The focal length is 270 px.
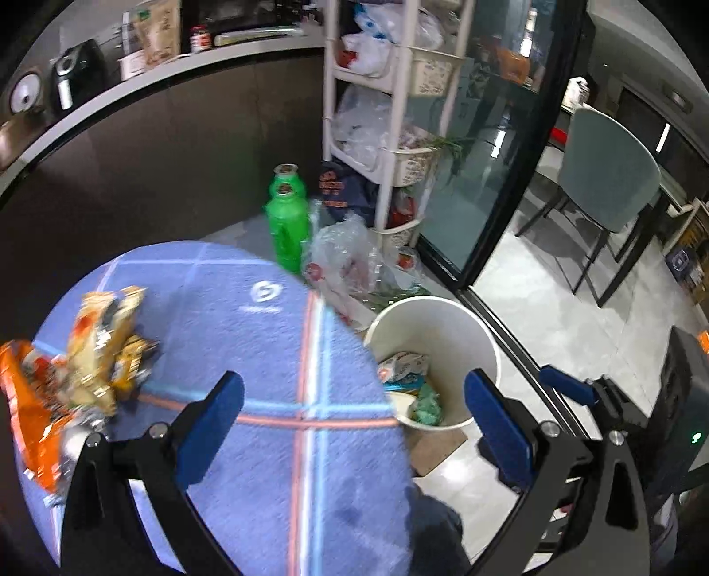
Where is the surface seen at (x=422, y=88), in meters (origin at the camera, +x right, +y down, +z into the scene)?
(0.165, -0.507, 0.511)

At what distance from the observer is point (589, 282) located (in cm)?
114.0

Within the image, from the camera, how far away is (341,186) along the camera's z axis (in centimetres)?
85.3

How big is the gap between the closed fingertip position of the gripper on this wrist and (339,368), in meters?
0.105

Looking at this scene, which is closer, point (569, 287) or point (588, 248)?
point (569, 287)

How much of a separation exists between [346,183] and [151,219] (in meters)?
0.765

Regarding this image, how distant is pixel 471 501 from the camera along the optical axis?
590 mm

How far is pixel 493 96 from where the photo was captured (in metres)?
0.512

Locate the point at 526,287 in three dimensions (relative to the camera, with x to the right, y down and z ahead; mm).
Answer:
(787, -39, 1083)

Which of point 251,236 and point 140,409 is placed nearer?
point 140,409

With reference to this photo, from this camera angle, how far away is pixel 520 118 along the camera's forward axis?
1.604ft

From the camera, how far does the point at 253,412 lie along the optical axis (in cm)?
20.3

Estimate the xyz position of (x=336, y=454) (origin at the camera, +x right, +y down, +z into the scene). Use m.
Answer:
(-0.015, 0.124, 0.189)

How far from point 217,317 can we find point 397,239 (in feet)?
2.533

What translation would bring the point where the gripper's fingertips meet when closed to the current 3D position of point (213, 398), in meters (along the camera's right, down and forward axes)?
(-0.050, 0.002, -0.047)

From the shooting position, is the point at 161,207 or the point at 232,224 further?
the point at 232,224

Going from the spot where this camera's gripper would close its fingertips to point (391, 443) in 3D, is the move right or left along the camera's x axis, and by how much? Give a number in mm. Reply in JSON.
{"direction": "right", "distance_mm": 29}

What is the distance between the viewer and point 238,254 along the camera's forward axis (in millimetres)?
300

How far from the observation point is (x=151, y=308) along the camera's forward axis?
9.84 inches

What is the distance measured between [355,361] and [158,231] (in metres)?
1.068

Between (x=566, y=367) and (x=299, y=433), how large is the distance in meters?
1.152

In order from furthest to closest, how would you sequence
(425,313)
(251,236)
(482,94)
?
(251,236), (482,94), (425,313)

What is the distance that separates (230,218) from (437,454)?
114.4 centimetres

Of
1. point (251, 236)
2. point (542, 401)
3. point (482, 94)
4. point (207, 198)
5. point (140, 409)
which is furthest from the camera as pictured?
point (251, 236)

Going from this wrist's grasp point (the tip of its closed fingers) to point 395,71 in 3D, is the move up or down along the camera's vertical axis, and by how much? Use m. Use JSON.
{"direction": "up", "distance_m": 0.547}

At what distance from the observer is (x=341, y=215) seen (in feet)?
2.899

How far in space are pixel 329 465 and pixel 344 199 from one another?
32.14 inches
